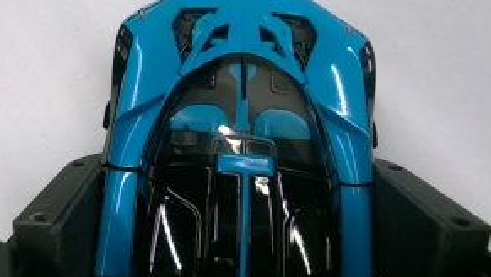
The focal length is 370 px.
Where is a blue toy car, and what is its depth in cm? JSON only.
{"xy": [235, 257], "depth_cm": 7.2}
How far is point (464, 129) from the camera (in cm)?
11.3
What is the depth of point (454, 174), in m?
0.109
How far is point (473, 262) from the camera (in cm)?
6.3
